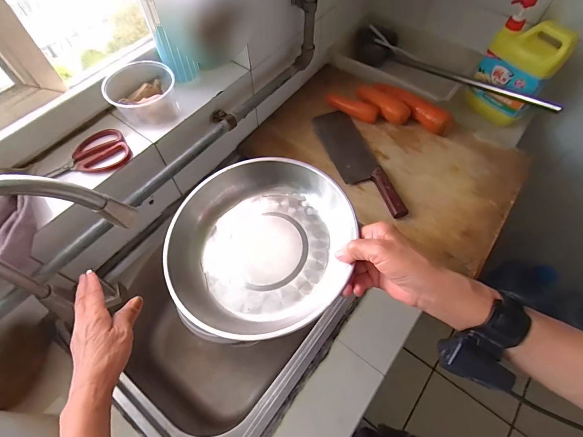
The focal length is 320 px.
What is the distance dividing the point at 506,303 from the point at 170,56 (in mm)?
625

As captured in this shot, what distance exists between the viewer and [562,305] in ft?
3.83

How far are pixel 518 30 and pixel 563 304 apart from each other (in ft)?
3.27

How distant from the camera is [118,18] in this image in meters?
0.58

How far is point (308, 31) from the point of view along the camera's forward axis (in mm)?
673

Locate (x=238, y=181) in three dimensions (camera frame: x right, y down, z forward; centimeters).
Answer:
(-7.7, -5.3, 46.8)

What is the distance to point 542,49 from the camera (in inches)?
25.70

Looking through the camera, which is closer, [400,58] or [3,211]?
[3,211]

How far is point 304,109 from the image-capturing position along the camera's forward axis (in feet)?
2.56

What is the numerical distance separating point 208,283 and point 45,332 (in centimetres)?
35.3

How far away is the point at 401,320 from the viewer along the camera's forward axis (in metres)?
0.57

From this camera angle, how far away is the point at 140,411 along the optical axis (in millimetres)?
506

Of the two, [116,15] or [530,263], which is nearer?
[116,15]

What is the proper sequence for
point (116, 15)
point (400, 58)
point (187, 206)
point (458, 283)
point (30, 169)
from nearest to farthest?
point (458, 283), point (187, 206), point (30, 169), point (116, 15), point (400, 58)

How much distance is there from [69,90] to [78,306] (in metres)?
0.37

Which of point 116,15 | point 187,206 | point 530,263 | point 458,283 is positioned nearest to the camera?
point 458,283

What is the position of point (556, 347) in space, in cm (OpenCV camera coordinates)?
(25.0, 12.1, 30.3)

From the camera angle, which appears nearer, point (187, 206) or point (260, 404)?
point (187, 206)

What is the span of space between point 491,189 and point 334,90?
430 millimetres

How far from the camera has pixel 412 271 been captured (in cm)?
33.1

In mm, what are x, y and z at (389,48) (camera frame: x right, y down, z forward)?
(266, -459, 868)

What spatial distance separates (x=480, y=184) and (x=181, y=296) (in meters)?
0.64

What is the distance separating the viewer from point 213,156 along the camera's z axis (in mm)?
722
